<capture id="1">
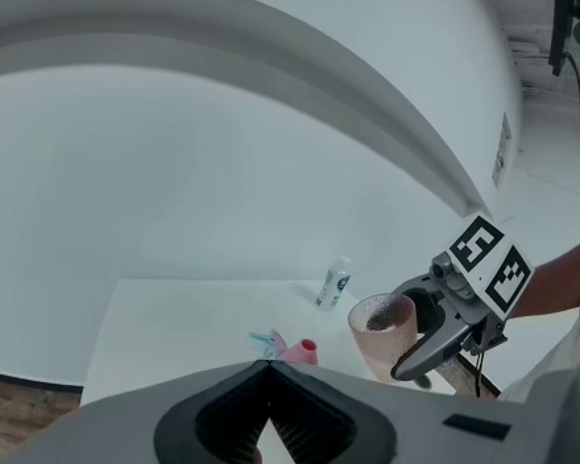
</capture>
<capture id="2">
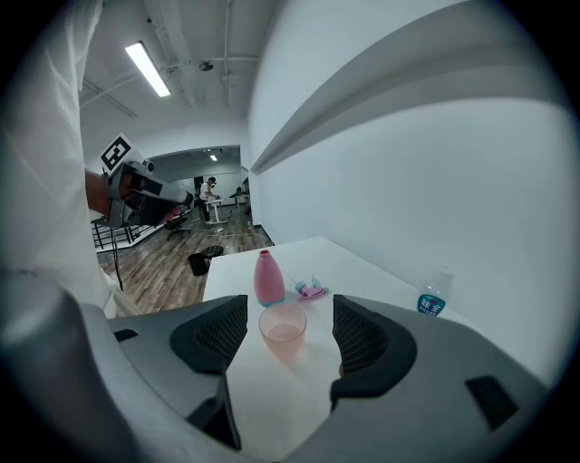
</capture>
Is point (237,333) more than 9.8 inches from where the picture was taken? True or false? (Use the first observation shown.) True
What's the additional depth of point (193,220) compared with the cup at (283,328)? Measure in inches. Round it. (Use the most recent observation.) 167 inches
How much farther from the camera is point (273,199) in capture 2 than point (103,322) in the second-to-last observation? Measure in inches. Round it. 68 inches
